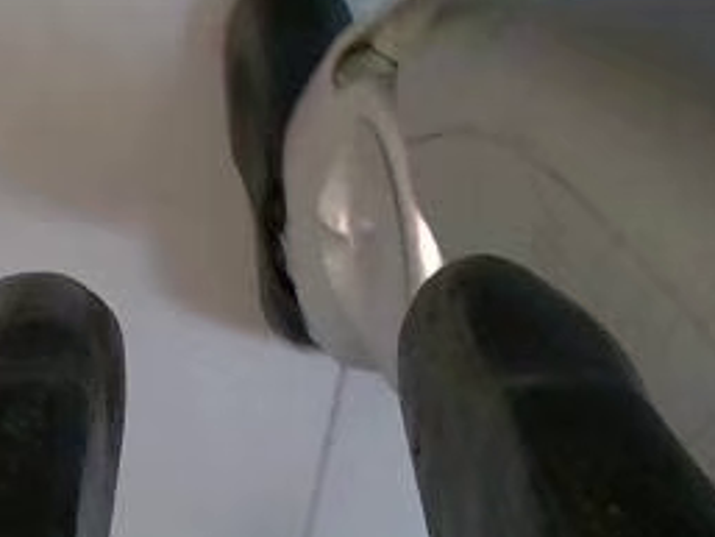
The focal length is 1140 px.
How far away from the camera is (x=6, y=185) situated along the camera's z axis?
1.890 ft

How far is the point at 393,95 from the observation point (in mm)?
256

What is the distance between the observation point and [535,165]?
0.532 ft

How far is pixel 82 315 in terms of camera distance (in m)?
0.09

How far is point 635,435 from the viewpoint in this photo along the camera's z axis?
2.97 inches

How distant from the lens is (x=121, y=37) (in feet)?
1.86

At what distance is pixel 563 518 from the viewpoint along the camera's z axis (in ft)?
0.23

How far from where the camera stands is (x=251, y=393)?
24.49 inches

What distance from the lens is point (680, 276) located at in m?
0.13

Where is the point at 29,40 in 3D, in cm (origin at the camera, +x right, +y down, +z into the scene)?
(-16.8, -11.7, 56.3)
